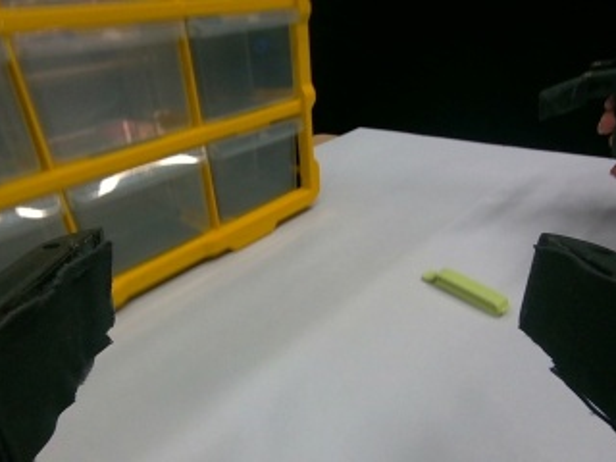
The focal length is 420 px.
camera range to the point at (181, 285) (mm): 348
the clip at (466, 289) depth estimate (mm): 309
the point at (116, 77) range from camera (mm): 282
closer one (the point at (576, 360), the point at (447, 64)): point at (576, 360)
